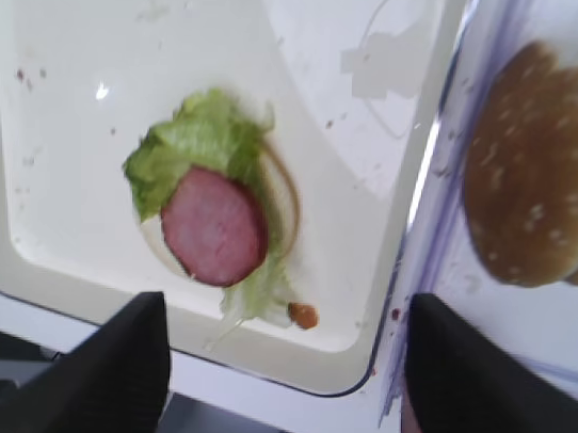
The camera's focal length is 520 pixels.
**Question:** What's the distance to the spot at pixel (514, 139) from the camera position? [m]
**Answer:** The camera is 0.164 metres from the spot at pixel (514, 139).

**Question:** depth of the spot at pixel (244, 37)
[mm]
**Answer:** The depth is 243 millimetres.

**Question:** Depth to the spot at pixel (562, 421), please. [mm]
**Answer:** Roughly 72 millimetres.

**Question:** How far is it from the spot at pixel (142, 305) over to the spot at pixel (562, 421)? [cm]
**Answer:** I get 7.8 centimetres.

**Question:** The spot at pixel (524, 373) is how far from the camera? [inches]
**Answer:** Close to 3.4 inches.

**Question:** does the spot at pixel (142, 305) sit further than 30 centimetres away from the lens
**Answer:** Nope

